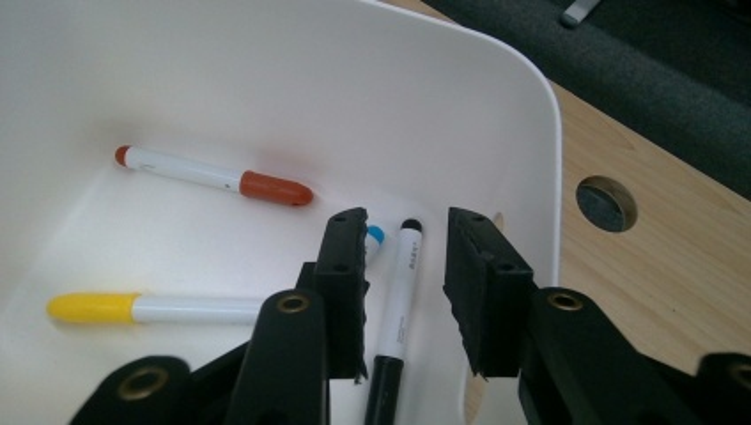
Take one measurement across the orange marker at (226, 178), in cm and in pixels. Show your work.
Physical size ≈ 13.4 cm
Opposite edges: (116, 152), (310, 198)
Apparent size = √((310 - 116)² + (198 - 152)²) = 199 px
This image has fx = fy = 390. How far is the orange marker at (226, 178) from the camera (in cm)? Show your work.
Depth = focal length × physical size / apparent size = 390 × 13.4 / 199 = 26.3 cm
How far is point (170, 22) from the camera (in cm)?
18.1
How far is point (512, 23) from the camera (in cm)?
138.9
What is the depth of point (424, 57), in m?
0.161
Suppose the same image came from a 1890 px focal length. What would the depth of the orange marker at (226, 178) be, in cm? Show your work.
Depth = focal length × physical size / apparent size = 1890 × 13.4 / 199 = 127.3 cm
